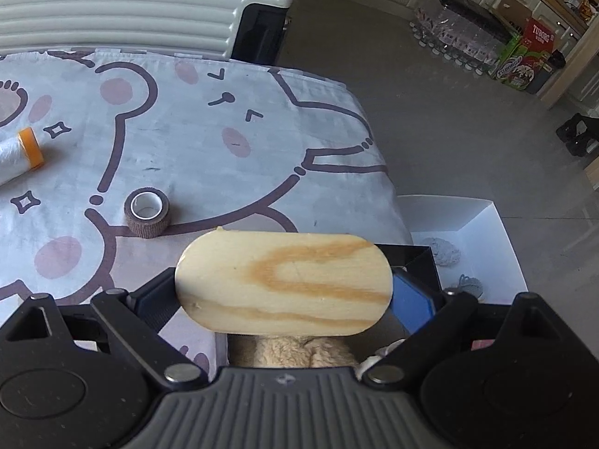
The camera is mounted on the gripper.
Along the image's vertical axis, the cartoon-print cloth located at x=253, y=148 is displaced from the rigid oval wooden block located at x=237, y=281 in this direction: up.
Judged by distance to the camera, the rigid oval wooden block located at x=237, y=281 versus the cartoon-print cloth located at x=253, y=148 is closer.
